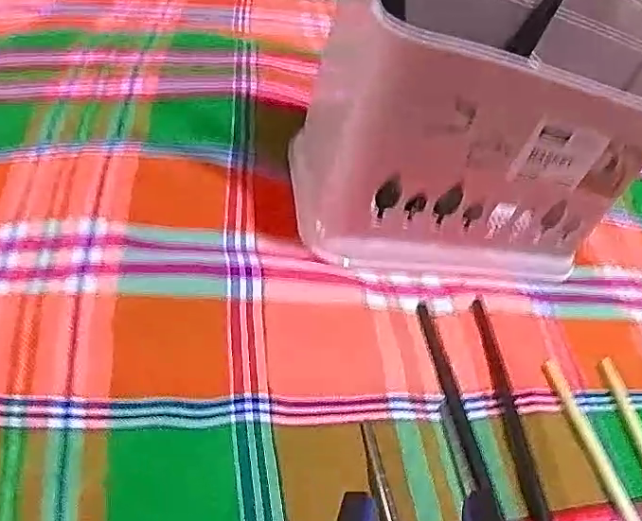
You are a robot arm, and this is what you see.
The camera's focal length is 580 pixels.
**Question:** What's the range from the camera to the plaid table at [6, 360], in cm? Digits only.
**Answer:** 18.4

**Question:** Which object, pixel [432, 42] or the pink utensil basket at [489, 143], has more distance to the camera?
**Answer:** pink utensil basket at [489, 143]

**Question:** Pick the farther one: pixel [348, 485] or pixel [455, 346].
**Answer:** pixel [455, 346]

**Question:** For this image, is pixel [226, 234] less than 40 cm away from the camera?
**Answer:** yes

